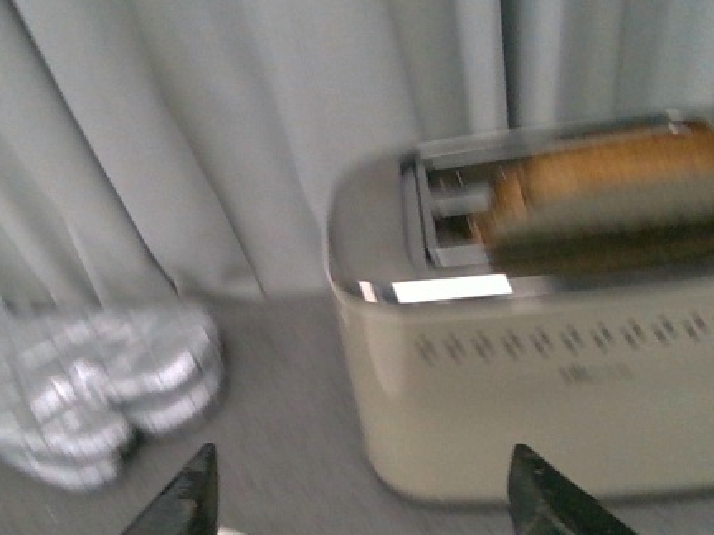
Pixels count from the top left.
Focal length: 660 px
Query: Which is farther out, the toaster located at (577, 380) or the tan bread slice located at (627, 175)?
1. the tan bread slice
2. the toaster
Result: 2. the toaster
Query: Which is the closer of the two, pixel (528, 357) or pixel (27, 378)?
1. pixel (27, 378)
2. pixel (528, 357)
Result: 2. pixel (528, 357)
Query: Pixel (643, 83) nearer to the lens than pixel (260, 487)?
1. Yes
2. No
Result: 2. No
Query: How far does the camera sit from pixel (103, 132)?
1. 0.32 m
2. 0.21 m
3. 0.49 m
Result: 3. 0.49 m
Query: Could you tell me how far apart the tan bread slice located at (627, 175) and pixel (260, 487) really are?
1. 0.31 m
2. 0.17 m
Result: 1. 0.31 m
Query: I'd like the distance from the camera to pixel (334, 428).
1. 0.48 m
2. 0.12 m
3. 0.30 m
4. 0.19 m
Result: 1. 0.48 m
